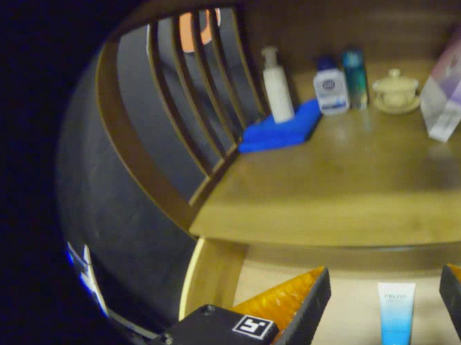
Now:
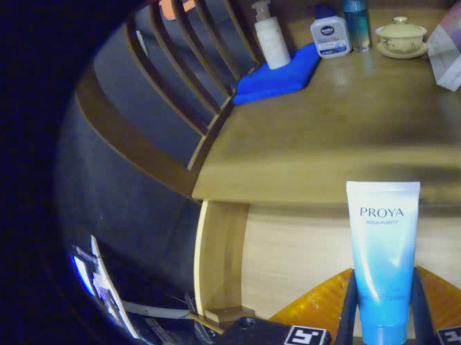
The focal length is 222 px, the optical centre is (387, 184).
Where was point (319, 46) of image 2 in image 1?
[321, 101]
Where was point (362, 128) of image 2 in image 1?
[360, 177]
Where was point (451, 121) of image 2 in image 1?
[444, 170]
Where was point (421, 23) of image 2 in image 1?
[413, 76]
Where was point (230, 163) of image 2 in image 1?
[230, 205]
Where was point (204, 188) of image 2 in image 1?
[202, 225]
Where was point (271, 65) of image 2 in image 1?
[276, 118]
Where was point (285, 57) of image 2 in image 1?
[290, 110]
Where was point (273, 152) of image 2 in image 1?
[273, 197]
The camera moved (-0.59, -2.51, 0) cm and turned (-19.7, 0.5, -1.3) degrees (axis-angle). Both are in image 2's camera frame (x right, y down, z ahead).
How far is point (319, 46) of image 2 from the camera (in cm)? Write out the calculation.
Same point in image 1: (321, 101)
Lens distortion: too large to triangulate
Depth by eye ≈ 30.2 cm
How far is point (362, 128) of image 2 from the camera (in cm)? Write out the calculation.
Same point in image 1: (360, 177)
Lens distortion: too large to triangulate
Depth by eye ≈ 24.9 cm
